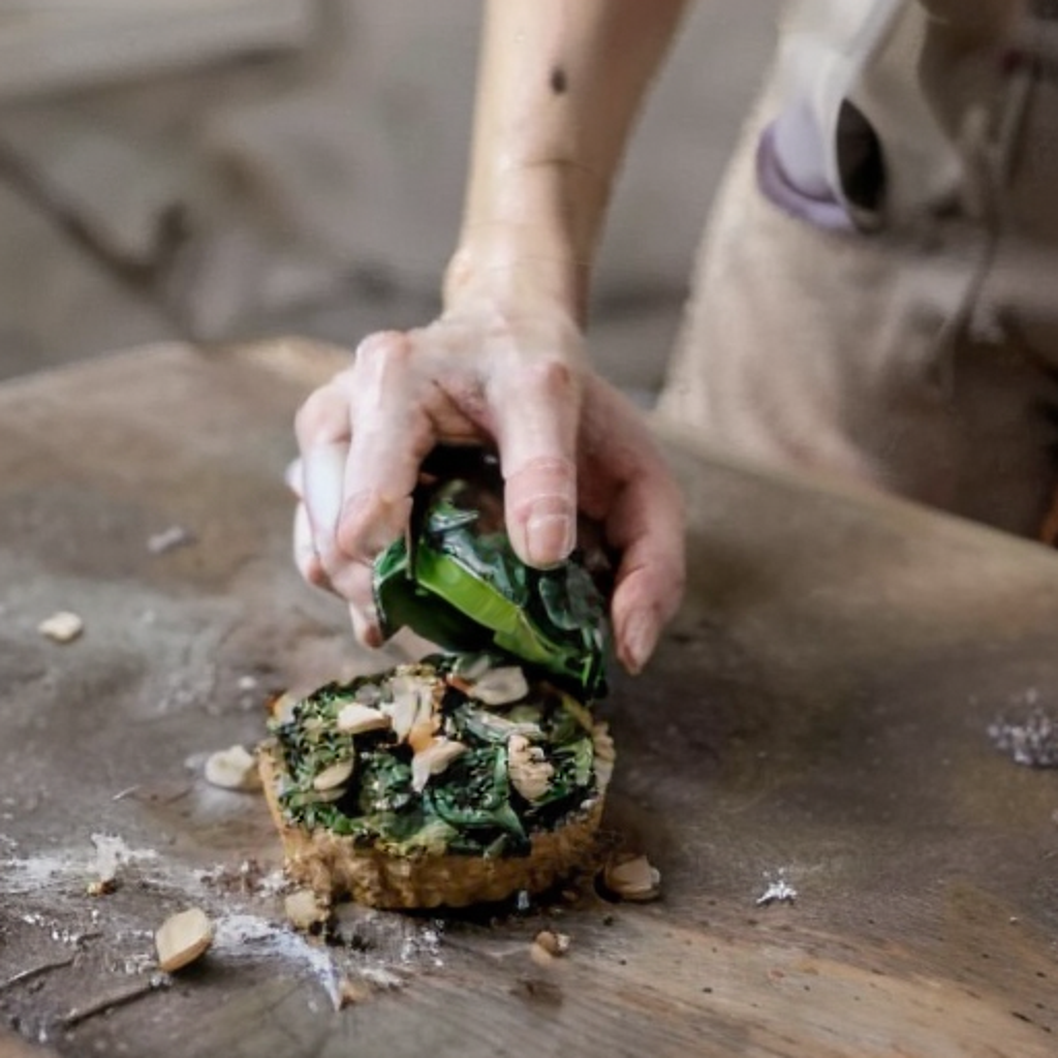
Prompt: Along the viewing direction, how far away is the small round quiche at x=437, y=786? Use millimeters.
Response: 760 millimeters

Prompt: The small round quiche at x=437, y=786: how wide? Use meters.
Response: 0.102 meters

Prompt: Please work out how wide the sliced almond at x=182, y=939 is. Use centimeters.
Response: 1.4 centimeters

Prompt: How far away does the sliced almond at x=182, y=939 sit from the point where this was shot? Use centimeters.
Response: 73.7 centimeters

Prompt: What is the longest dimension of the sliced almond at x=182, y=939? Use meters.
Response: 0.020 meters

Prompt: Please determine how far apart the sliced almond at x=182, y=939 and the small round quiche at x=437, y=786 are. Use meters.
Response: 0.086 meters

